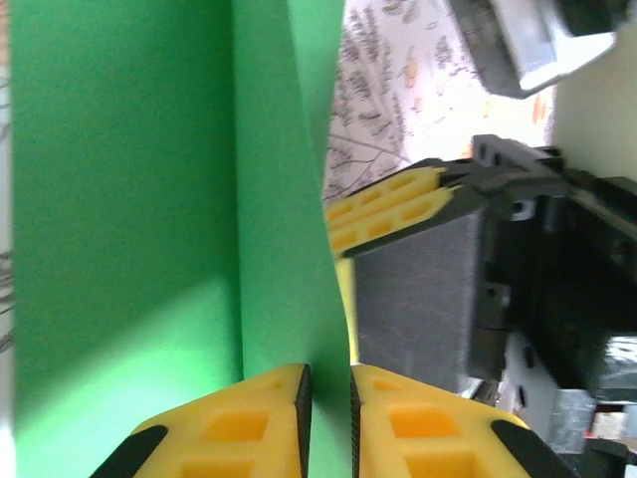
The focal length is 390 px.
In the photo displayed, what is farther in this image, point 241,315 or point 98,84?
point 241,315

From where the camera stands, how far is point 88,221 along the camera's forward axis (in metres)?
0.088

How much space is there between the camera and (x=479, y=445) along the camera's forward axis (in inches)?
2.26

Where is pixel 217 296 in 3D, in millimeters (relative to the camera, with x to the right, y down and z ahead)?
(-33, 18, 121)

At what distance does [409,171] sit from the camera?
0.141 m

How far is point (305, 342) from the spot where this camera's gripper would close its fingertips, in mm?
11

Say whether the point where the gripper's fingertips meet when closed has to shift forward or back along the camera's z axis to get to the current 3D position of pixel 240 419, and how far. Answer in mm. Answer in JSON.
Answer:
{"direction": "back", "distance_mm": 22}

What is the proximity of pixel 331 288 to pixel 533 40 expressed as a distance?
0.080 m

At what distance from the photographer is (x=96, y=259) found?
0.091 m

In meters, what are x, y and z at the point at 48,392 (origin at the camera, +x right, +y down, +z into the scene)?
(-0.063, 0.035, 0.088)

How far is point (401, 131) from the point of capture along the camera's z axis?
0.194 metres

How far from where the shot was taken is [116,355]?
0.324 feet

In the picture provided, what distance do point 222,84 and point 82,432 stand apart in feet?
0.321

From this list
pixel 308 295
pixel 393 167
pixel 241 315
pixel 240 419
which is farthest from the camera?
pixel 393 167

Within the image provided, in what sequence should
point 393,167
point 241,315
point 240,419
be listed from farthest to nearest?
point 393,167 > point 241,315 > point 240,419

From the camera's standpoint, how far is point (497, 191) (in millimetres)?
100

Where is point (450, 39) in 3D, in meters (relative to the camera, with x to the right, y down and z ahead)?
(0.073, -0.114, 0.218)

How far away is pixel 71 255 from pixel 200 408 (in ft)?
0.154

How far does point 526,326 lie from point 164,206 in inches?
4.32

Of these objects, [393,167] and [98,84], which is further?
[393,167]

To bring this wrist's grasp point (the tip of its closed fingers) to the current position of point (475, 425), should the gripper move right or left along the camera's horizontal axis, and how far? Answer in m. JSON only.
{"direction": "right", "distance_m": 0.023}

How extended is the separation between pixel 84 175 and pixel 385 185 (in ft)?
0.311

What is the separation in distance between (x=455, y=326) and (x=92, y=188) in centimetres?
10.0

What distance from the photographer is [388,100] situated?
179 millimetres

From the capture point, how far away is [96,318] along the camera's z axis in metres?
0.093

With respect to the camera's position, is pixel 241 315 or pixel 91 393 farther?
pixel 241 315

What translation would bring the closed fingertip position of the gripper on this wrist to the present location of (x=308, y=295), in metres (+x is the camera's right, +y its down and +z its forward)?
(-0.005, -0.021, -0.001)
